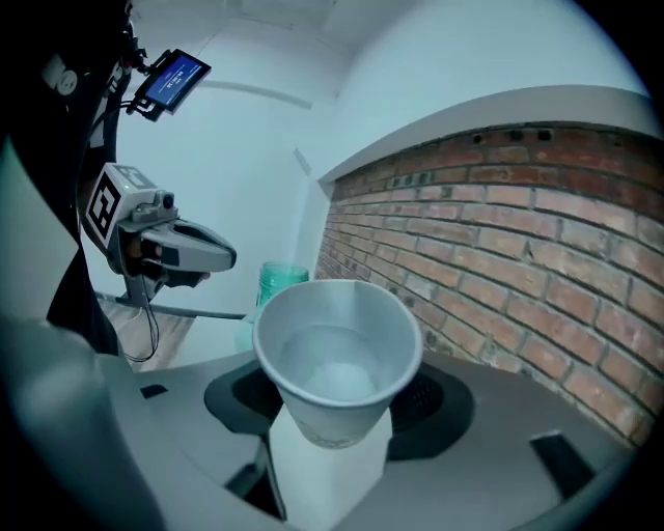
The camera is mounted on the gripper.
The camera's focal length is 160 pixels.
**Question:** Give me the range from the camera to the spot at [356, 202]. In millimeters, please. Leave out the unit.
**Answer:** 847

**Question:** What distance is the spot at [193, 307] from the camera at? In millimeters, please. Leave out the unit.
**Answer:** 1171

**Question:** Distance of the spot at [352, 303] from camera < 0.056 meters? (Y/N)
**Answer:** N.

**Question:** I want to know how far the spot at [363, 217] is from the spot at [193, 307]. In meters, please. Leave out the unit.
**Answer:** 1.653

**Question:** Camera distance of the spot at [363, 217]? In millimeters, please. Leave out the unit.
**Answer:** 763

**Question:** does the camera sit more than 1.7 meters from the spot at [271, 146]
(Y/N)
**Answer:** N.

